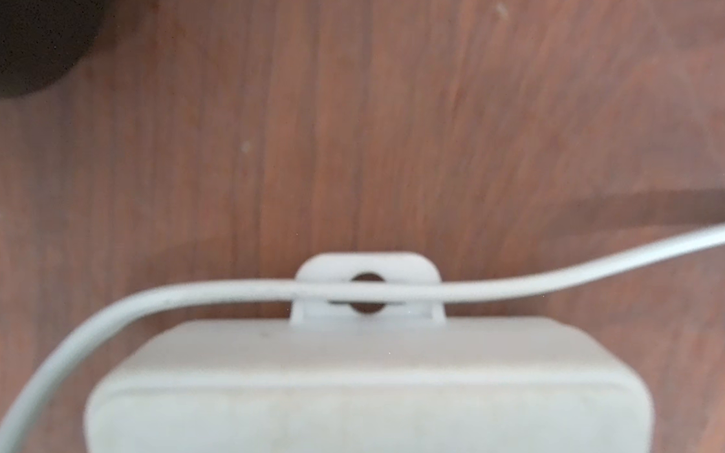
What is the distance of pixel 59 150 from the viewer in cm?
8.0

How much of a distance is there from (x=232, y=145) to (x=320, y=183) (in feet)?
0.05

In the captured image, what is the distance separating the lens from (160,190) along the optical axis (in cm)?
8.0

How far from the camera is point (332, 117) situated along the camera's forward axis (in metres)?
0.08

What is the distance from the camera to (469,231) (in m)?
0.08

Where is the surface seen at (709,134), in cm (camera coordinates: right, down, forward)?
(6.2, -1.5, 7.8)

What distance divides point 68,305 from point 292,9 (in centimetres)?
6.4

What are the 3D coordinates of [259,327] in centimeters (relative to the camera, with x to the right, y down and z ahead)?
(-1.6, 1.5, 6.8)

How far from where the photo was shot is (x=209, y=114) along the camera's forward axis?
0.08m

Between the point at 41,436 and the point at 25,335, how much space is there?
20 mm

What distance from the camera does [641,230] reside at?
80 millimetres

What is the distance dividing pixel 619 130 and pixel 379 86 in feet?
0.14

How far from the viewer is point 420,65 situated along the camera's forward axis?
7.7 cm

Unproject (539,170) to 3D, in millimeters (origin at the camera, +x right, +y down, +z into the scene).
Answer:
(32, -9, 79)

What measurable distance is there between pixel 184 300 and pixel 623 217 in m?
0.08

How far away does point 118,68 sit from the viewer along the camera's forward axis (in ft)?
0.26

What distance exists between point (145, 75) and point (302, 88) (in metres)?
0.03

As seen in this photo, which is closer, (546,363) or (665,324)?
(546,363)

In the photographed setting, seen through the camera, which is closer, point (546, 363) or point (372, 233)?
point (546, 363)

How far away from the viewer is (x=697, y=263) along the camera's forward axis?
0.08m
